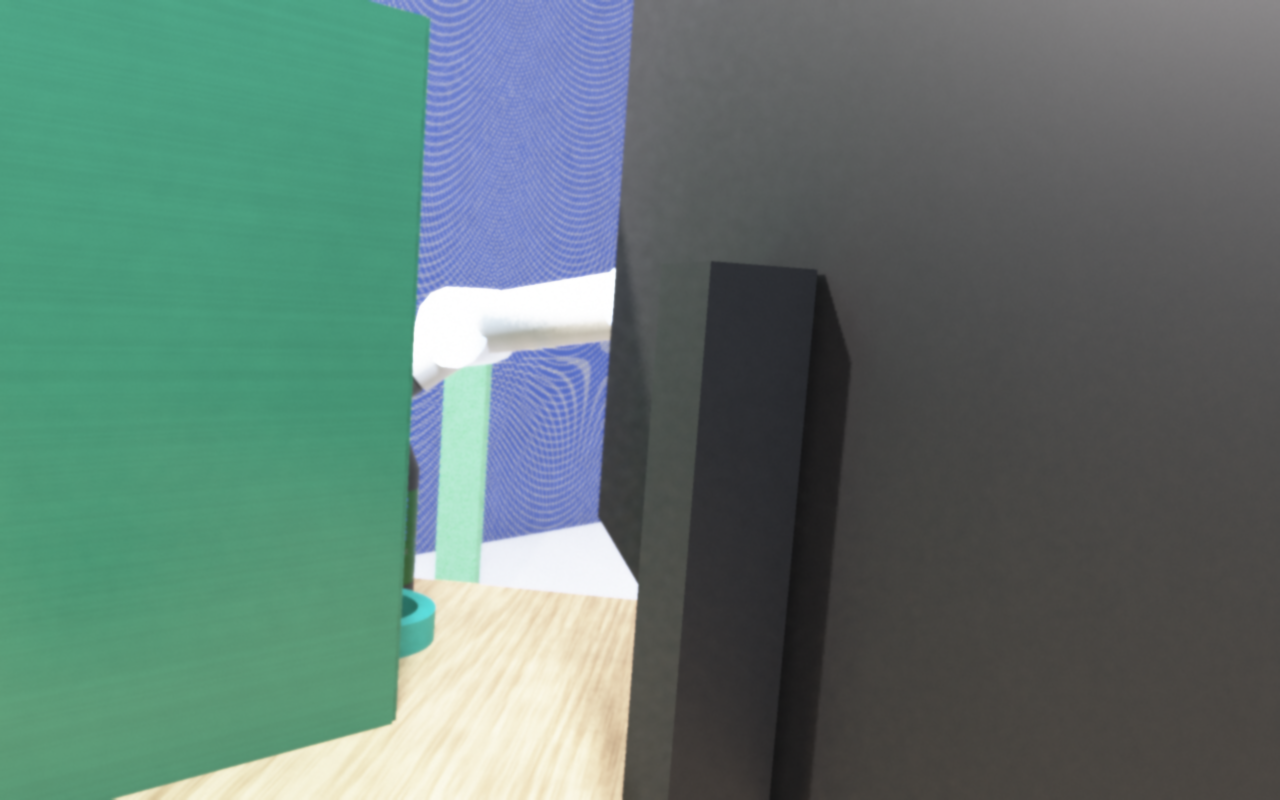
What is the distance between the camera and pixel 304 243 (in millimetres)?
537

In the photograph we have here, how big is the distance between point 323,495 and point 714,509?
0.39 m

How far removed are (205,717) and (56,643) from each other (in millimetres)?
89

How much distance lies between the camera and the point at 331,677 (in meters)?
0.58

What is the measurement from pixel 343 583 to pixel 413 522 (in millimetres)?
263

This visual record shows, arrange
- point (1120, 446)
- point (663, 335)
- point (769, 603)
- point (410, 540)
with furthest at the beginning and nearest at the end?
point (410, 540) → point (663, 335) → point (769, 603) → point (1120, 446)

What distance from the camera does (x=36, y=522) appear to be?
1.533ft

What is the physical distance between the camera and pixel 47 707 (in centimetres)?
48.1

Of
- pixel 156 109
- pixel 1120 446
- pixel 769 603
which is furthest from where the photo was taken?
pixel 156 109

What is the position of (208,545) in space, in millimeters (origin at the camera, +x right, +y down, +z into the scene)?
(-223, 75, 523)

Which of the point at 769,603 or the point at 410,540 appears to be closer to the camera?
the point at 769,603

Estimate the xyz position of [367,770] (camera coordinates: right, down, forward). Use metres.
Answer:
(-0.150, 0.203, 0.555)

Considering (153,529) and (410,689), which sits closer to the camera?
(153,529)

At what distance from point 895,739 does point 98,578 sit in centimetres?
43.5

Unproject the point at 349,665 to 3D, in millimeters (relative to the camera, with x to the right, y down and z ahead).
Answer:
(-169, 154, 589)

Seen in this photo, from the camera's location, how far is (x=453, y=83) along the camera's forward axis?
12.545 ft

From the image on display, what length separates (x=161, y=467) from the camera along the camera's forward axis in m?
0.50

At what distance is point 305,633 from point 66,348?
0.20m

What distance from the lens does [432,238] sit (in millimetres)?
3842

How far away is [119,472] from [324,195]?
0.17 m

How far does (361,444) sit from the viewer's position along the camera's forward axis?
57.6 cm

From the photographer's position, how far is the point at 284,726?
56.6cm

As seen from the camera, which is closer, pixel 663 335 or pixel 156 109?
pixel 663 335
